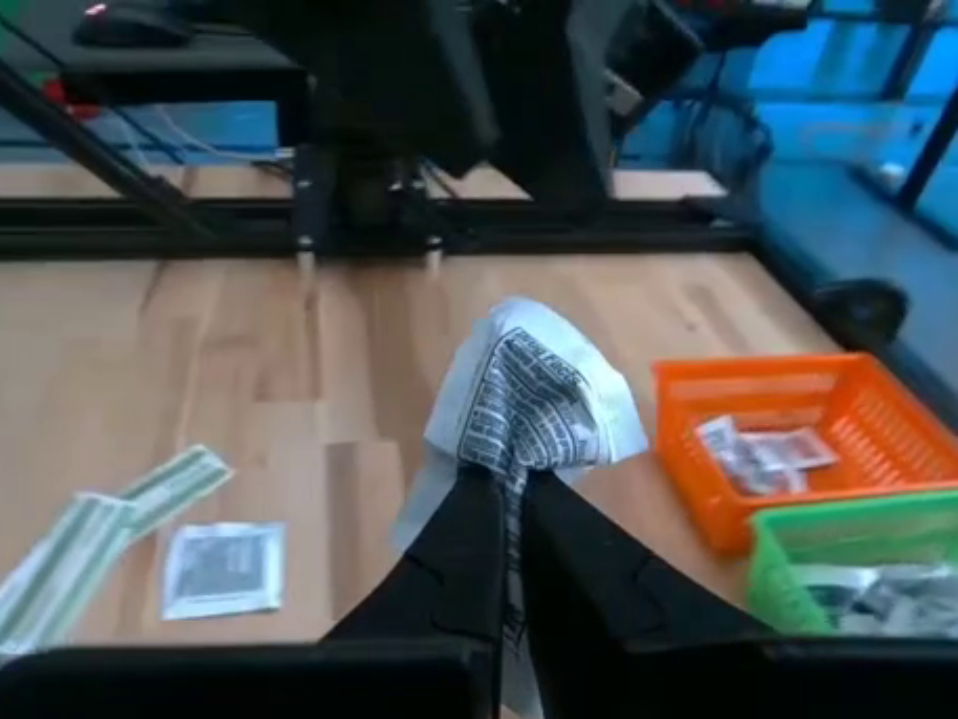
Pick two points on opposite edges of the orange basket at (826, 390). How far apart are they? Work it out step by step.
True span ≈ 15.5 cm
Edge pixels: (666, 468), (913, 396)
Apparent span = √((913 − 666)² + (468 − 396)²) = 257 px
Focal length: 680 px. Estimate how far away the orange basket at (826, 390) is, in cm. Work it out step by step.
Distance from the camera = focal length × true span ÷ apparent span = 680 × 15.5 ÷ 257 = 41.0 cm
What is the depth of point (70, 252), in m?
0.536
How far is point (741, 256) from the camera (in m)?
0.643
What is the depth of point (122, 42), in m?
0.748
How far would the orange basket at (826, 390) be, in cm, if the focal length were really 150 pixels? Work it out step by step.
Distance from the camera = focal length × true span ÷ apparent span = 150 × 15.5 ÷ 257 = 9.0 cm
